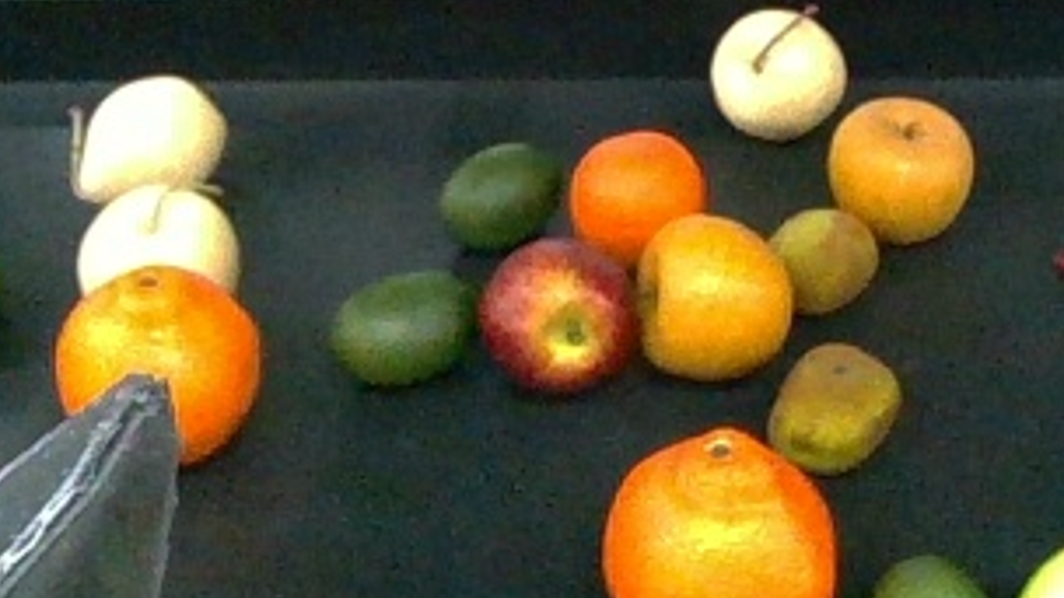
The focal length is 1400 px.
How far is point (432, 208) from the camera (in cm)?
85.8
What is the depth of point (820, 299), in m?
0.764
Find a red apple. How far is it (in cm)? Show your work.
Pixel: (554, 309)
Edge pixels: (542, 243), (572, 394)
Size in the image = √((572 - 542)² + (394 - 243)²) = 154 px
Actual size ≈ 7.7 cm
Distance = focal length × actual size / size in the image = 1400 × 7.7 / 154 = 70.0 cm
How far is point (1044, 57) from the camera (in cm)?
99.7
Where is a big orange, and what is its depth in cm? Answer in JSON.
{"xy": [715, 554], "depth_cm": 54.3}
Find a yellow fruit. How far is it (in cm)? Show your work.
Pixel: (715, 295)
Edge pixels: (715, 215), (715, 382)
Size in the image = 382 - 215 = 167 px
Actual size ≈ 8.6 cm
Distance = focal length × actual size / size in the image = 1400 × 8.6 / 167 = 72.1 cm
